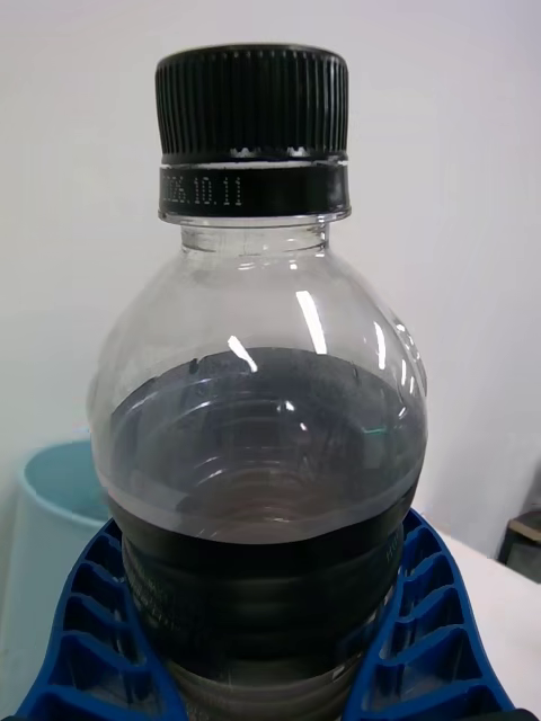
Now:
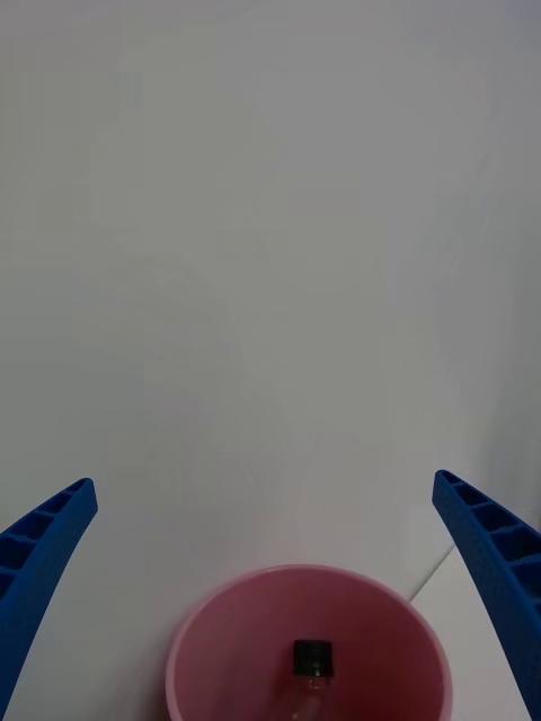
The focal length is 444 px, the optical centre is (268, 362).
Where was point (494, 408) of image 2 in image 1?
[459, 431]
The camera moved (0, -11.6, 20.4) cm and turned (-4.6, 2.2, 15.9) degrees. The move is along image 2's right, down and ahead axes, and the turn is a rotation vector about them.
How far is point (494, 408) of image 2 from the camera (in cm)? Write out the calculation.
Same point in image 1: (459, 431)
Lens distortion: small
With the camera's turn undone = (459, 431) rotated by (4.6, -2.2, -15.9) degrees = (445, 343)
Parallax in y = 343 - 408 = -65 px
Pixels from centre = 343 - 362 = -19 px
Depth = (focal length × move down - pixels from centre × move ahead) / parallax = (444 × (-11.6) - (-19) × 20.4) / (-65) = (-5150.4 - (-387.6)) / (-65) = -4762.8 / (-65) = 73.3 cm
